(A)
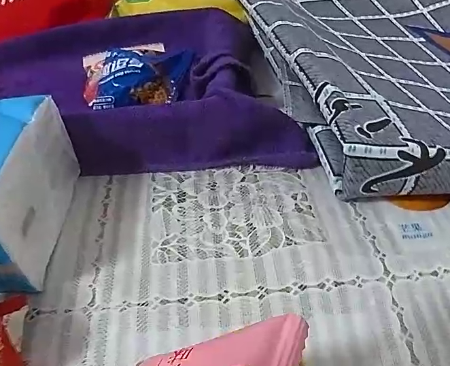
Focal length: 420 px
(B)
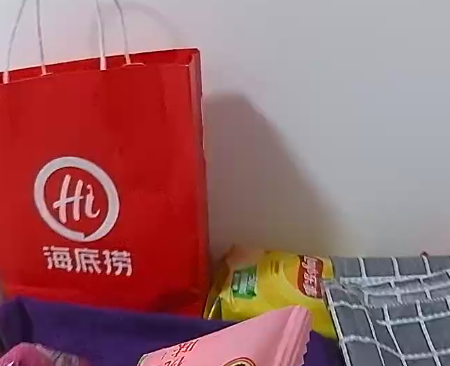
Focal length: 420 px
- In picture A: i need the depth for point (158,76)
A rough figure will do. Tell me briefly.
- Around 271 millimetres.
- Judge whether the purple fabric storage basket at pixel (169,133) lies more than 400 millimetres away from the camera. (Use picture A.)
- no
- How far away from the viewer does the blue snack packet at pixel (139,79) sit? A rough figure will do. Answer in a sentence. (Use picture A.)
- The camera is 268 millimetres from the blue snack packet at pixel (139,79).
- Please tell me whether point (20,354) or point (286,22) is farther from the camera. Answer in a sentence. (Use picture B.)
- Point (286,22) is the farther one.
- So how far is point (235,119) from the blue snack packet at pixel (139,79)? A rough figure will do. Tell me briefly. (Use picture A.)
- Best guess: 88 millimetres.
